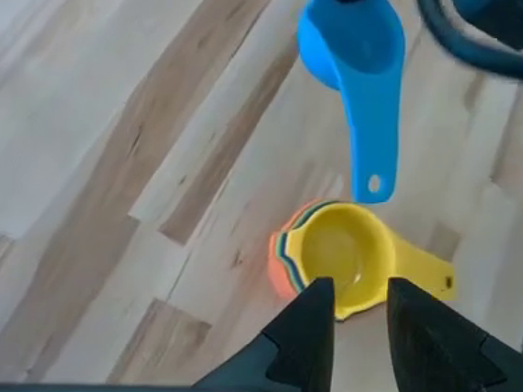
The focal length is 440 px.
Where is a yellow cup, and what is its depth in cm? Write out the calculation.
Position in the image: (336, 243)
Opposite edges: (340, 320), (381, 222)
Size in the image = sqrt((381 - 340)**2 + (320 - 222)**2) = 106 px
Real size ~ 7.3 cm
Depth = focal length * real size / size in the image = 440 * 7.3 / 106 = 30.3 cm
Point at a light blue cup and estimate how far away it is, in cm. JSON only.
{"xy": [351, 33], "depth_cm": 25.3}
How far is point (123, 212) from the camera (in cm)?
30.3
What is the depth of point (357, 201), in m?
0.250
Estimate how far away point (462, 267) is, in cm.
40.9
